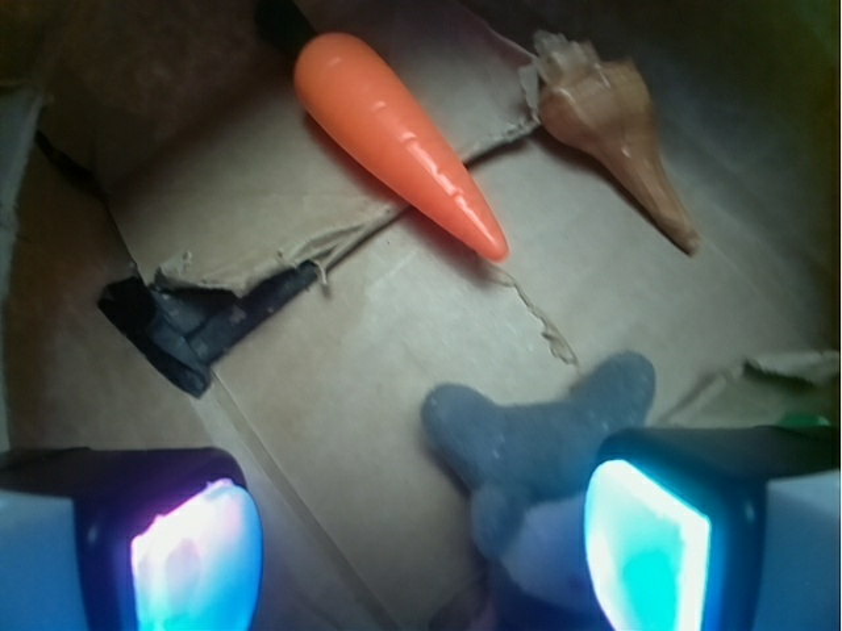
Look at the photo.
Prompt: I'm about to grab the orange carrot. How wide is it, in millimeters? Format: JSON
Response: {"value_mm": 22}

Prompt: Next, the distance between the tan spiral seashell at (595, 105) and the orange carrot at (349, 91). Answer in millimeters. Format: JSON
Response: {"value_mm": 73}

